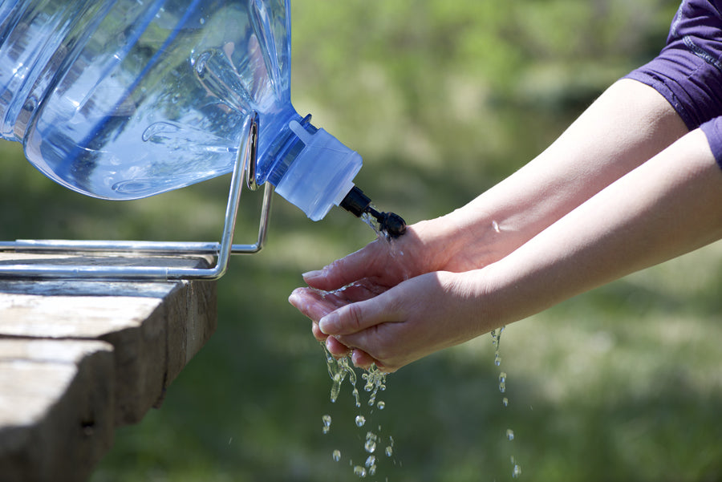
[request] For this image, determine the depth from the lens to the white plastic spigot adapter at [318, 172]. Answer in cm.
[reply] Depth: 71.6cm.
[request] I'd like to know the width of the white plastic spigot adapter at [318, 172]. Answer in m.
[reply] 0.054m wide.
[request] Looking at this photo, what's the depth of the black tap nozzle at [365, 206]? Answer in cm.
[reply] Approximately 74.5cm.
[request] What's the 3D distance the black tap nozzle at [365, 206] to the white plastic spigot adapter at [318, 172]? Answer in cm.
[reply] 4.6cm
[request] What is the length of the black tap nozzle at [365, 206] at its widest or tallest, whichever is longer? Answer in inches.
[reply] Estimated 1.8in.
